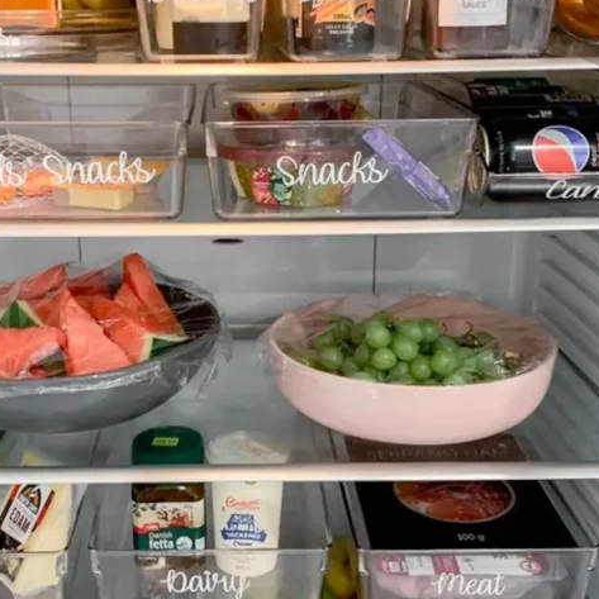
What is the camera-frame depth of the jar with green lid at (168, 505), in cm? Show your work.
Opposite edges: (185, 427), (187, 566)
True size parallel to the image plane: about 16.0 cm
Size in the image = sqrt((187 - 185)^2 + (566 - 427)^2) = 139 px
Focal length: about 1050 px
Distance = focal length * true size / size in the image = 1050 * 16.0 / 139 = 120.9 cm
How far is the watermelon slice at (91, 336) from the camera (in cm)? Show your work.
Opposite edges: (58, 295), (124, 368)
True size parallel to the image plane: about 11.1 cm
Size in the image = sqrt((124 - 58)^2 + (368 - 295)^2) = 98 px
Distance = focal length * true size / size in the image = 1050 * 11.1 / 98 = 118.9 cm
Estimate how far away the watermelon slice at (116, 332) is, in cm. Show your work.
Opposite edges: (91, 296), (148, 358)
True size parallel to the image plane: about 9.8 cm
Size in the image = sqrt((148 - 91)^2 + (358 - 296)^2) = 84 px
Distance = focal length * true size / size in the image = 1050 * 9.8 / 84 = 122.5 cm
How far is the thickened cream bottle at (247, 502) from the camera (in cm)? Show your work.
Opposite edges: (244, 431), (244, 577)
True size parallel to the image plane: about 16.8 cm
Size in the image = 577 - 431 = 146 px
Distance = focal length * true size / size in the image = 1050 * 16.8 / 146 = 120.8 cm
